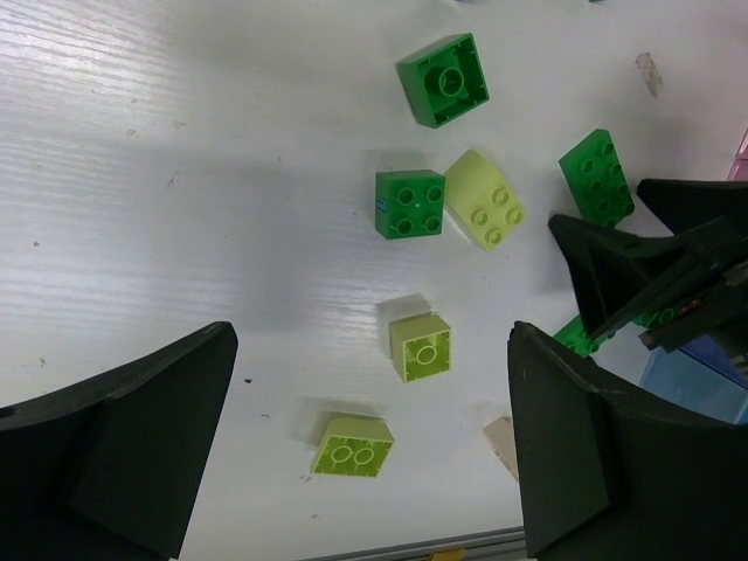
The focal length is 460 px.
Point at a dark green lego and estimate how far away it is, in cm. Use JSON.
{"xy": [442, 81], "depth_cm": 22.3}
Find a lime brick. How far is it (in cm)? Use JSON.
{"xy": [482, 199], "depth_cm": 24.7}
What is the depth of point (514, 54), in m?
0.240
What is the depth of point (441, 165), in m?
0.251
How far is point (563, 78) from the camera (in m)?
0.255
